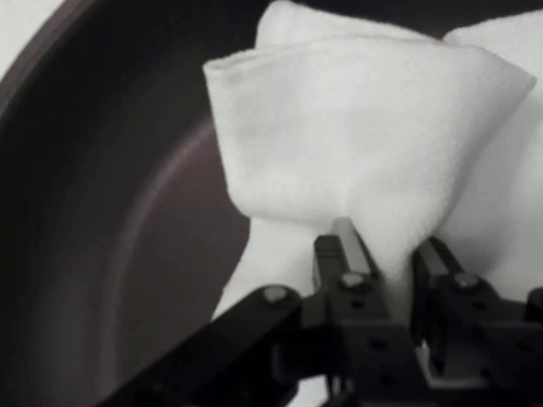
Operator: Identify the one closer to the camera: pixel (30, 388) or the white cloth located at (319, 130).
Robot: The white cloth located at (319, 130) sits closer.
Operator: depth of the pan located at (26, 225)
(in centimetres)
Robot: It's roughly 17.7 cm from the lens.
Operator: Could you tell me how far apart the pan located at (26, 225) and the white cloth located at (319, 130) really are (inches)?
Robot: I get 4.0 in.
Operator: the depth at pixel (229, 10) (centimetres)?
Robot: Depth: 17.6 cm.
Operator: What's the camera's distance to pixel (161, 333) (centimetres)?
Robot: 21.1 cm or so.
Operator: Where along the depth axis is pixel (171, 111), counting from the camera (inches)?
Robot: Approximately 7.5 in.
